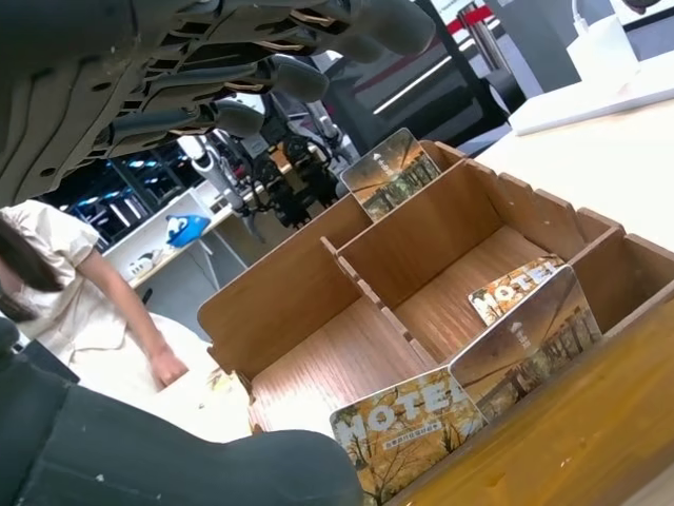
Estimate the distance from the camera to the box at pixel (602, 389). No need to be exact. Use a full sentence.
The image puts the box at pixel (602, 389) at a depth of 7 inches.
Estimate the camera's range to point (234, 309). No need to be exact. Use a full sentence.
The camera's distance to point (234, 309) comes out to 12 inches.
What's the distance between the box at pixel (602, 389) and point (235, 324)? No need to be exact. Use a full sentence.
In the real scene, the box at pixel (602, 389) and point (235, 324) are separated by 8 inches, point to point.
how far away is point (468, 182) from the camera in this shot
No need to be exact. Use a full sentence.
From the lens, point (468, 182) is about 11 inches away.
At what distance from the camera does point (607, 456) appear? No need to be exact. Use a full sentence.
Seen from the camera, point (607, 456) lies at a depth of 7 inches.
